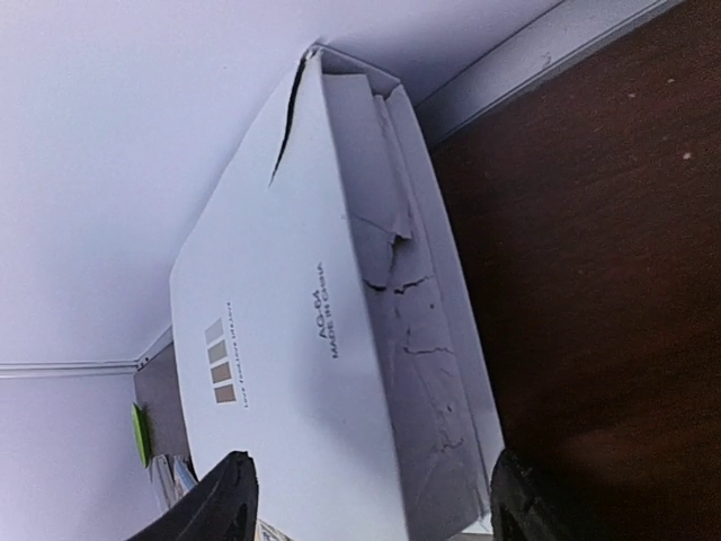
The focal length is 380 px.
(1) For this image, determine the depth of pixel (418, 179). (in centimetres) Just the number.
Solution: 10.9
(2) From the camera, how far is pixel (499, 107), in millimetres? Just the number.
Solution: 103
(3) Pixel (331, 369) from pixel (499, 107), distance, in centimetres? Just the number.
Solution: 8.9
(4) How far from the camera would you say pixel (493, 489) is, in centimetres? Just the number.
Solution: 8.5
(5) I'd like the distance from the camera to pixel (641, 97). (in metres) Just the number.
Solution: 0.071
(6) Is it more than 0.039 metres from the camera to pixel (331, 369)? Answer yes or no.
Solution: Yes.
